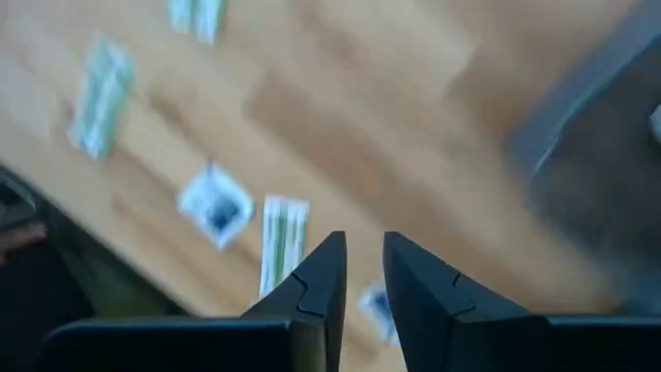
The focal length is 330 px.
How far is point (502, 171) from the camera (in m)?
0.230
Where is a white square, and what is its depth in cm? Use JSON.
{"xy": [218, 205], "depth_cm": 27.9}
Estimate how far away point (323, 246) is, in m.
0.093
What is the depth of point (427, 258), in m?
0.082
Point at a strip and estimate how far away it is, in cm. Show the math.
Pixel: (277, 243)
Endpoints: (263, 246), (305, 249)
Span in pixels = sqrt((305 - 263)^2 + (249 - 246)^2) = 42 px
Real span: about 3.7 cm
Depth = focal length * real span / span in pixels = 330 * 3.7 / 42 = 29.1 cm
